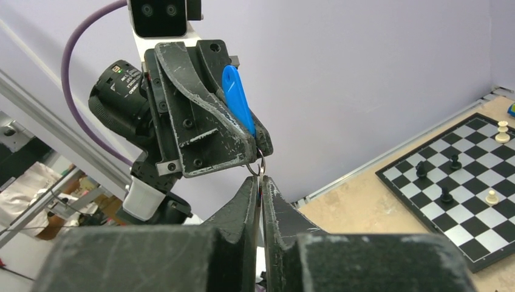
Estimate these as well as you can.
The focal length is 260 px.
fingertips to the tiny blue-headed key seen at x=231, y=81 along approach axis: 5 centimeters.
